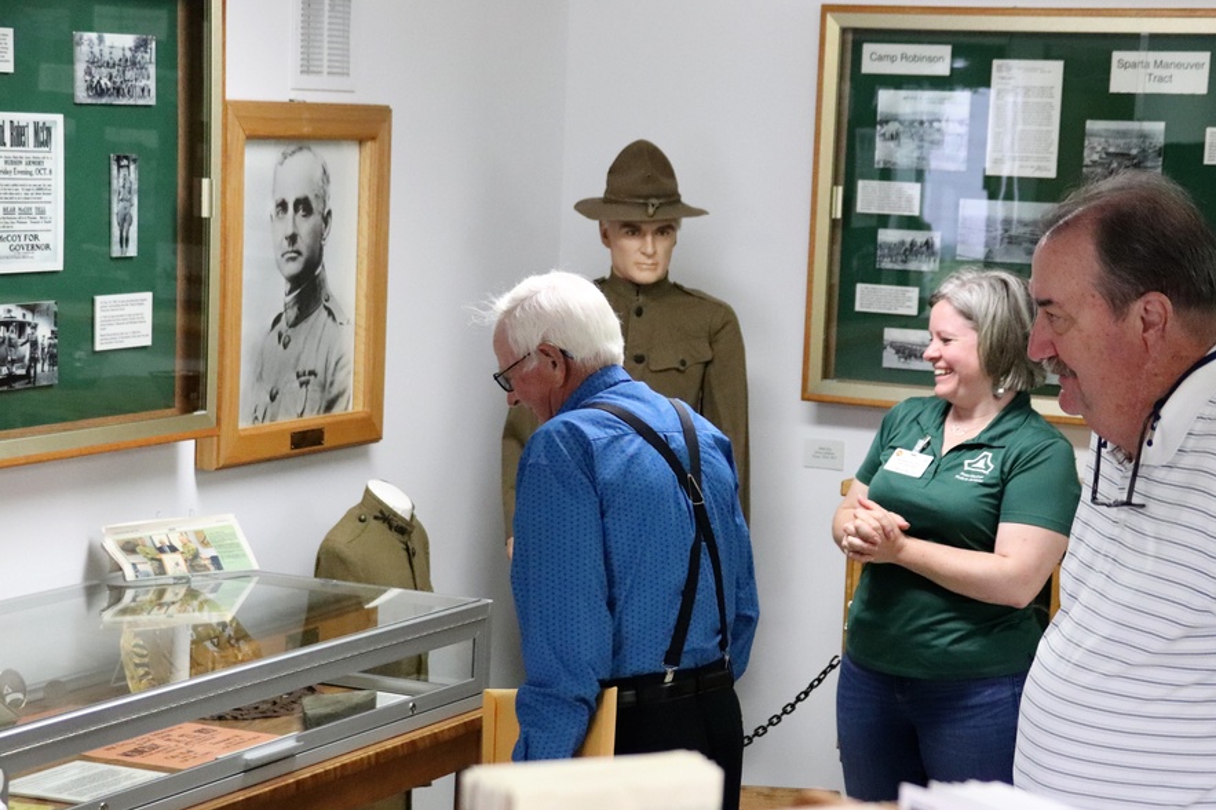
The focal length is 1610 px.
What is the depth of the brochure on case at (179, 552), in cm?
362.7
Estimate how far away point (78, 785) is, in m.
2.699
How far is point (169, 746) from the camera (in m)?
2.936
